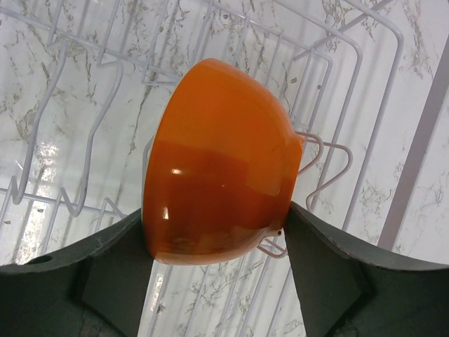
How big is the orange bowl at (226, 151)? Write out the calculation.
True size ~ 9.1 cm
Edges: (197, 264), (246, 74)
Size in pixels = sqrt((246 - 197)**2 + (264 - 74)**2) = 196 px
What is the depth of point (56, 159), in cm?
20.5
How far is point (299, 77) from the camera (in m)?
0.25
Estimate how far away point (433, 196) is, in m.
0.31
